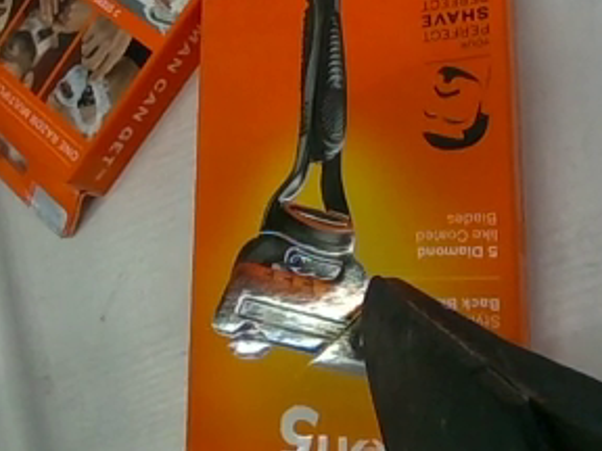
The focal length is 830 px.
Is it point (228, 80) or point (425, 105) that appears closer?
point (425, 105)

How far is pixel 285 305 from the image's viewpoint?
25.7cm

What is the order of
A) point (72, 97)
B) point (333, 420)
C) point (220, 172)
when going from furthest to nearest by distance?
point (72, 97), point (220, 172), point (333, 420)

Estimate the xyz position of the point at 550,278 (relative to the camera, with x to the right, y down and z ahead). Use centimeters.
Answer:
(7.2, 1.5, 25.7)

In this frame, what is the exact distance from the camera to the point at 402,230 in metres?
0.249

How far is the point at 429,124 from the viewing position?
9.84 inches

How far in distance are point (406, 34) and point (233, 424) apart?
0.131 m

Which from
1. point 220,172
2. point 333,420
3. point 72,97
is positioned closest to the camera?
point 333,420

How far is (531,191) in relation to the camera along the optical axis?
262mm

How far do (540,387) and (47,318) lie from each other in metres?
0.249

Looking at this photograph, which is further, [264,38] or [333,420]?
[264,38]

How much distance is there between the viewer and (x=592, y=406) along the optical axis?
9.3 centimetres

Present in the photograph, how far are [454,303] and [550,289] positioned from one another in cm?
3.4

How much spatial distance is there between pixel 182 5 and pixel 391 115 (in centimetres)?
8.6

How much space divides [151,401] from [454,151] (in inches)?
5.38

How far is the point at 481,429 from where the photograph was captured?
0.100 metres

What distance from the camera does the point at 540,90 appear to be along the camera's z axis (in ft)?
0.870

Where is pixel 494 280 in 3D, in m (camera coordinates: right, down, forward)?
(0.052, 0.015, 0.239)

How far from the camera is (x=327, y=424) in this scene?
0.814ft

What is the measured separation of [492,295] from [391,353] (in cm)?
11.0

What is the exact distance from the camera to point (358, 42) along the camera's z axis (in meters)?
0.261

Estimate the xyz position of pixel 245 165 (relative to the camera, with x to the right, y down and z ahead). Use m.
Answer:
(-0.018, -0.019, 0.268)
